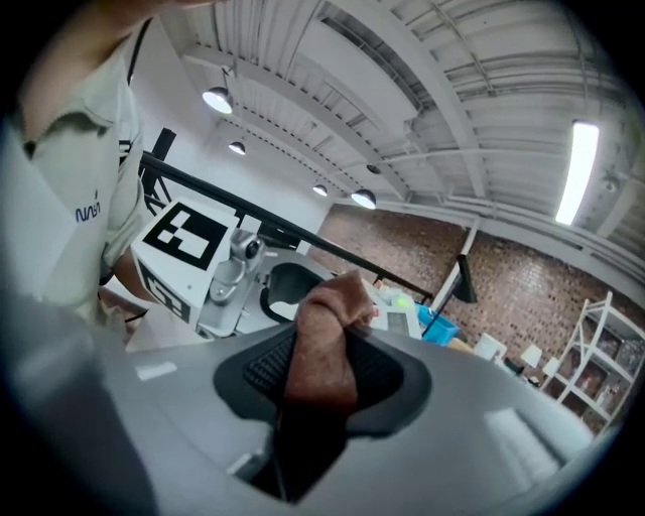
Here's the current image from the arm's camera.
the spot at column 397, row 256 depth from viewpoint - 3.3 m
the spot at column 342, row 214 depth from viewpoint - 6.0 m
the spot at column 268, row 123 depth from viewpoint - 3.2 m
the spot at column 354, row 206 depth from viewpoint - 5.5 m
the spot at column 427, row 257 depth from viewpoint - 2.6 m
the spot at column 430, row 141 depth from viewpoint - 1.7 m
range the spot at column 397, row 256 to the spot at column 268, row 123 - 4.7 m
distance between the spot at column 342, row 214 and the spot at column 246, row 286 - 6.1 m
